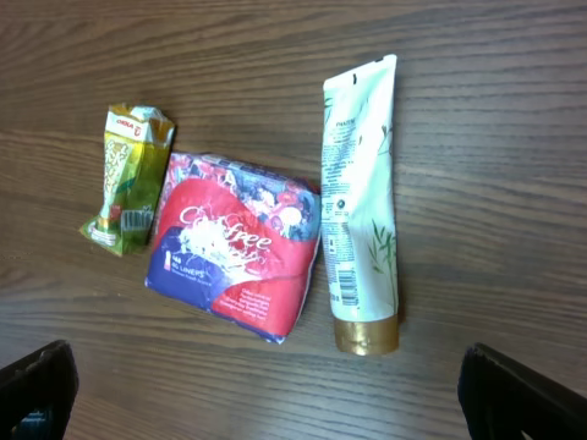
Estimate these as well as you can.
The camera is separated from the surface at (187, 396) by 388 mm.
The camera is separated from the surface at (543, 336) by 298 mm.
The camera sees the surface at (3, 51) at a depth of 436 mm.
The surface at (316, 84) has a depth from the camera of 335 mm.
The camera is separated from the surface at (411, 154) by 316 mm.
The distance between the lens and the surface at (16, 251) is 445 mm.
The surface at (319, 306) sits 343 mm from the camera.
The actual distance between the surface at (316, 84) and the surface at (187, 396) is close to 320 mm.
